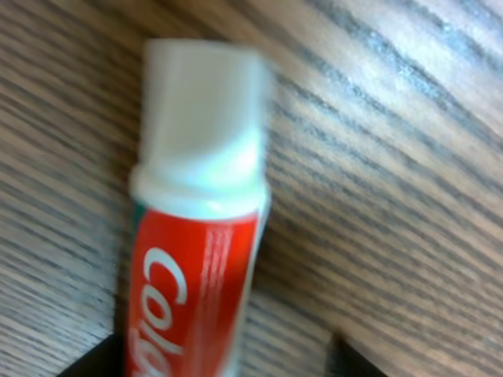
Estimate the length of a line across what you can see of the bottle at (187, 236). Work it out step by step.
Physical size ≈ 2.4 cm
Edges: (133, 235), (258, 239)
Size in pixels = √((258 - 133)² + (239 - 235)²) = 125 px
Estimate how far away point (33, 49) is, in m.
0.067
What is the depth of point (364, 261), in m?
0.083
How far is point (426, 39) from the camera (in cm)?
6.4
